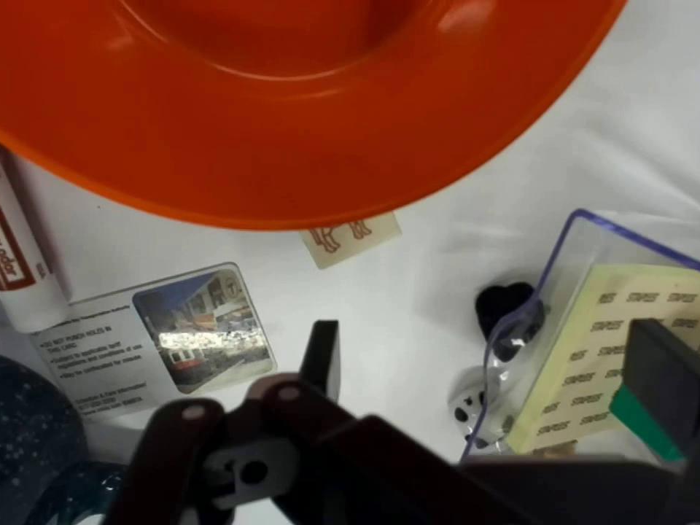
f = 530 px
the depth at point x=76, y=160? I need it in centimeters. Roughly is fine. Answer in a sentence. In camera coordinates, point x=76, y=160 has a depth of 14 cm.
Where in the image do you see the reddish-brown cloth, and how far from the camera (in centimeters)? I don't see the reddish-brown cloth anywhere in the frame.
How far would I have to move to get from the card @ x=205, y=331 to point x=423, y=338 in a straight line? I need it in centimeters. Roughly is fine. Answer in a sentence. The direct distance between the card @ x=205, y=331 and point x=423, y=338 works out to 9 cm.
Can the camera see the black heart right now? Yes
Could you estimate how far the black-spotted white toy is from the camera? I need it in centimeters. Roughly is fine. Answer in a sentence. The range from the camera to the black-spotted white toy is 23 cm.
